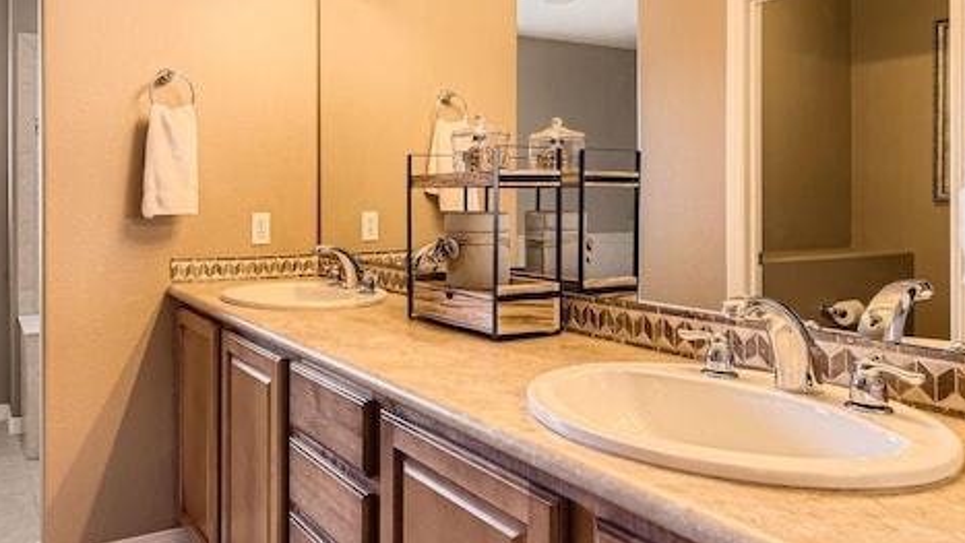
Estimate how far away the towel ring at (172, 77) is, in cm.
249.0
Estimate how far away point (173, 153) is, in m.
2.385
